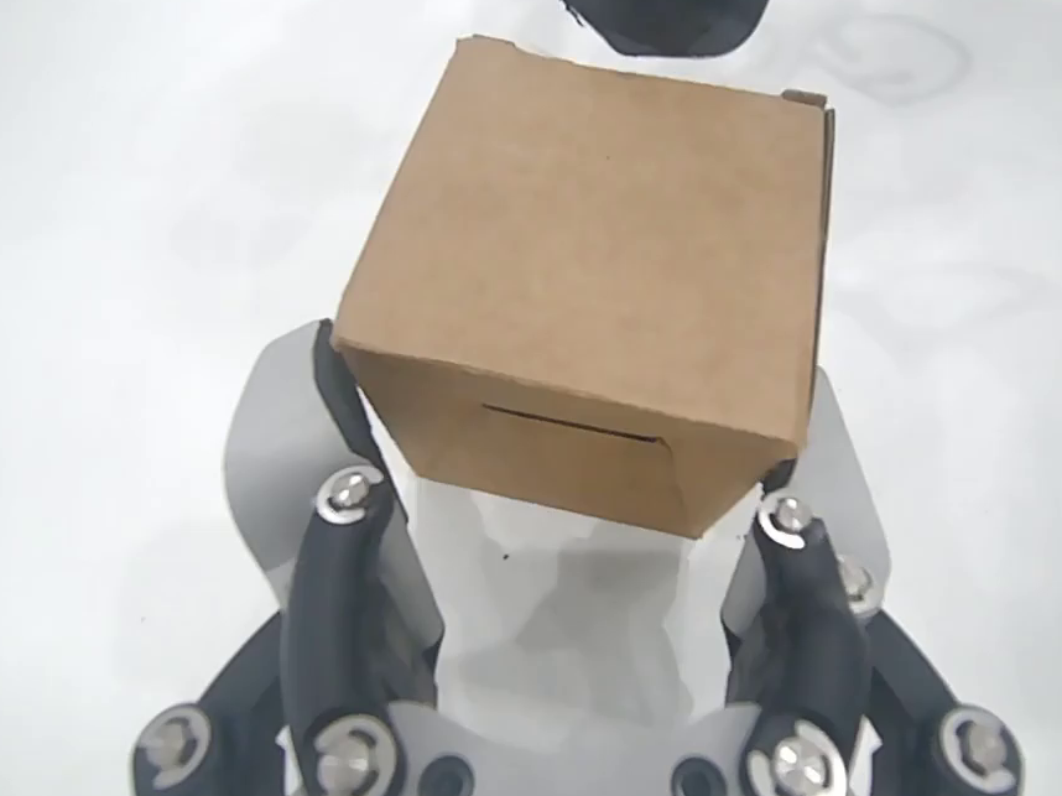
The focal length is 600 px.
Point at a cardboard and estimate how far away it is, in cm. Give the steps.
Pixel: (581, 306)
Edges: (365, 247), (817, 328)
Apparent size = √((817 - 365)² + (328 - 247)²) = 459 px
Physical size ≈ 7.6 cm
Depth = focal length · physical size / apparent size = 600 · 7.6 / 459 = 9.9 cm
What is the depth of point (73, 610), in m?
0.15
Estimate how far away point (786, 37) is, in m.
0.26
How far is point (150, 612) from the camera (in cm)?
14.9
